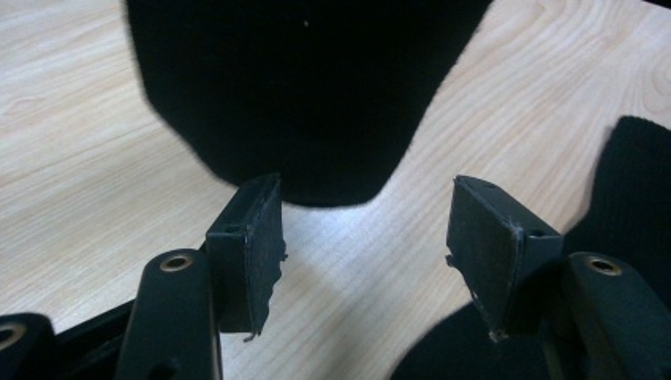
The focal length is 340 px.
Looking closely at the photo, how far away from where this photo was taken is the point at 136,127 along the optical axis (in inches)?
8.00

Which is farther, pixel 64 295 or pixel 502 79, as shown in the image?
pixel 502 79

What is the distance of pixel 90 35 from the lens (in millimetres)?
264

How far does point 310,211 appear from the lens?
0.17 meters

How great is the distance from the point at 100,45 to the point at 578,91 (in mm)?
354

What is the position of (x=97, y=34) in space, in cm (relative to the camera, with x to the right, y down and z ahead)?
(-18.7, -12.2, 26.7)

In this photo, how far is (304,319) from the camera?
0.14m

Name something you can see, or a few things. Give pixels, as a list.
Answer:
- hanging sock (309,87)

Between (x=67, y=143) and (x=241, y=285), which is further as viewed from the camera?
(x=67, y=143)

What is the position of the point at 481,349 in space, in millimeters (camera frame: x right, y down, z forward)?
(56, 61, 132)

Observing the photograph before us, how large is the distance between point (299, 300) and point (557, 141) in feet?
0.60

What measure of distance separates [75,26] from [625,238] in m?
0.40

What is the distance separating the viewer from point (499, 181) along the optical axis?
0.19m

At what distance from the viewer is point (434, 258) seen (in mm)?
158

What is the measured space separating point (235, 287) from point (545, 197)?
17.4 centimetres

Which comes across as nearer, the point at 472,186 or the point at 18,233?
the point at 472,186

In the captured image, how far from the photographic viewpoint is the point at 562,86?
0.25 meters

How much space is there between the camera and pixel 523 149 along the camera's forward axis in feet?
0.67
